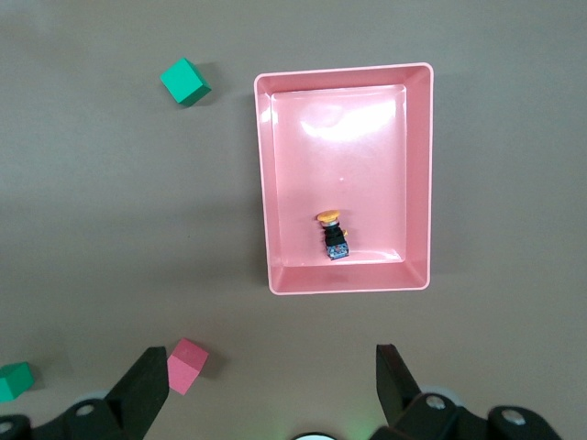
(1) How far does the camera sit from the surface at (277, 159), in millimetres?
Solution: 599 millimetres.
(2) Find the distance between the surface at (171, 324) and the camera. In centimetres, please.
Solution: Maybe 67.4 centimetres.
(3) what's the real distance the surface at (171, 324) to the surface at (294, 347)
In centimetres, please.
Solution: I get 24.0 centimetres.
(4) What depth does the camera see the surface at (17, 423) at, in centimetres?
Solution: Approximately 9.7 centimetres.
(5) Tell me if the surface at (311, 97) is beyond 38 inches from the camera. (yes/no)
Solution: No
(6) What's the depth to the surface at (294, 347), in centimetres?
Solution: Estimated at 67.1 centimetres.
